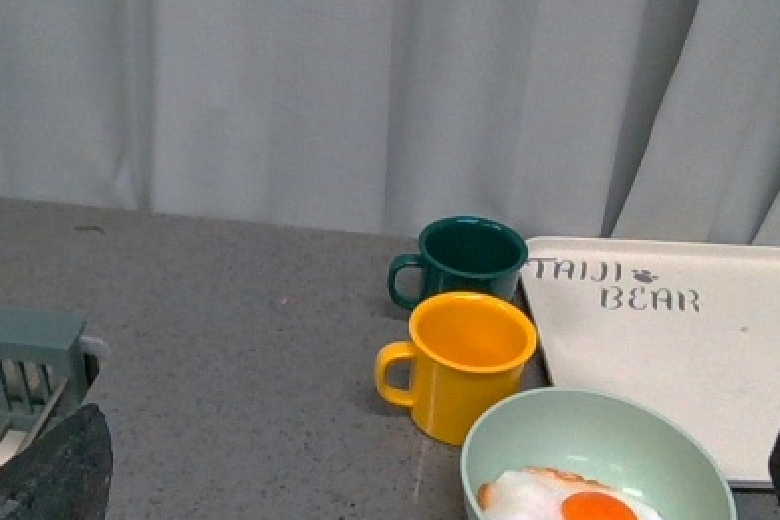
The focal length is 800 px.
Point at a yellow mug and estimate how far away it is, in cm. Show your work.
Position in the image: (471, 346)
Edges: (411, 414), (504, 302)
Apparent size = √((504 − 411)² + (414 − 302)²) = 146 px
Actual size ≈ 9.0 cm
Distance = focal length × actual size ÷ apparent size = 800 × 9.0 ÷ 146 = 49.3 cm
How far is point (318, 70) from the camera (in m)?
0.623
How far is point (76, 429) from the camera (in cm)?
9.1
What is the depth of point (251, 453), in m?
0.475
